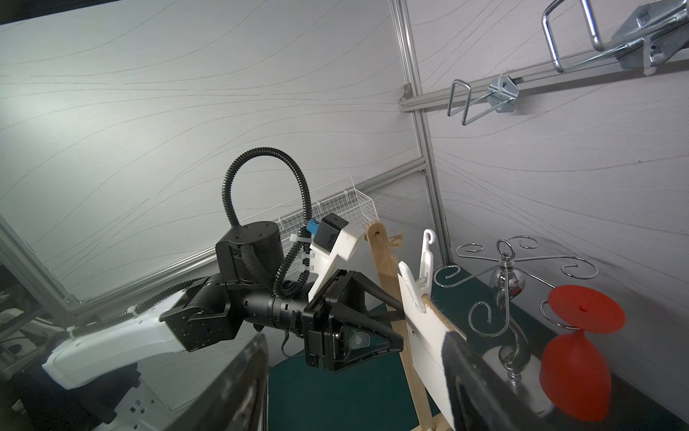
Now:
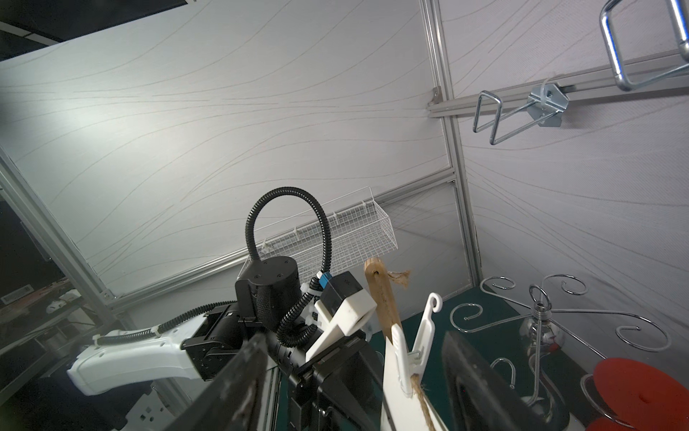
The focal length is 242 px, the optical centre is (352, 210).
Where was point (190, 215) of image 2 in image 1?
[168, 209]
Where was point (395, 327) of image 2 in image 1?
[401, 263]
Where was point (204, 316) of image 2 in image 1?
moved
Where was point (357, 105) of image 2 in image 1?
[336, 99]
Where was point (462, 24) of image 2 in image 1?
[428, 28]
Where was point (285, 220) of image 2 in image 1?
[267, 211]
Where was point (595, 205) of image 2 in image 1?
[541, 177]
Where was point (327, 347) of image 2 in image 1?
moved
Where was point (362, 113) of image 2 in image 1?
[340, 107]
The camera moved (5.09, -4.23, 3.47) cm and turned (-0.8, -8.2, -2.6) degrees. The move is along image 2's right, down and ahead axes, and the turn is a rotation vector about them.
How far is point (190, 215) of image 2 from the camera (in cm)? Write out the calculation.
Same point in image 1: (168, 209)
Lens distortion: small
Corrected for the turn = (168, 209) rotated by (0.8, 8.2, 2.6) degrees = (218, 199)
Shift in x = 218 − 190 = 28 px
Pixels from centre = 218 − 352 = -134 px
Depth = (focal length × move right − pixels from centre × move ahead) ÷ shift = (242 × 5.09 − (-134) × 3.47) ÷ 28 = (1231.78 − (-464.98)) ÷ 28 = 1696.76 ÷ 28 = 60.6 cm
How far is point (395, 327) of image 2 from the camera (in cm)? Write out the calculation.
Same point in image 1: (401, 263)
Lens distortion: small, but non-square pixels can throw off triangulation
Depth by eye ≈ 21.8 cm
